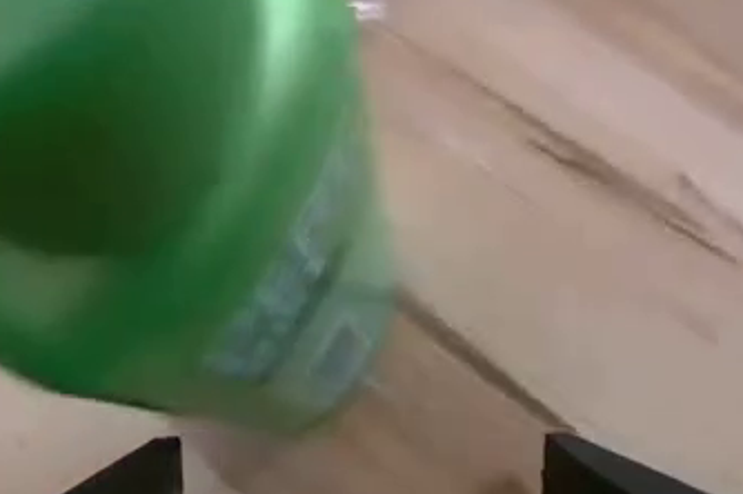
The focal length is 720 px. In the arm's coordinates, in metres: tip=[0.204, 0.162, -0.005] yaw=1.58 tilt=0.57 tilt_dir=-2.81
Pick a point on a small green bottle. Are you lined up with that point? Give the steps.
Small green bottle: pixel (136, 181)
Going straight down, the gripper lands at: (388, 463)
Gap right in the image ~ -0.007 m
Gap up in the image ~ 0.017 m
Image right, in the arm's axes = (cos(yaw), sin(yaw)) = (cos(1.58), sin(1.58)) = (-0.009, 1.000)
Image up, in the arm's axes = (-sin(yaw), cos(yaw)) = (-1.000, -0.009)
Move = gap right * image right + gap up * image up = -0.007 * (-0.009, 1.000) + 0.017 * (-1.000, -0.009) = (-0.017, -0.007) m
Target = tip + move = (0.204, 0.162) + (-0.017, -0.007) = (0.187, 0.155) m
Distance to move = sqrt((-0.017)**2 + (-0.007)**2) = 0.018 m
Lined up (within 0.02 m)? 0.018 < 0.02, so yes
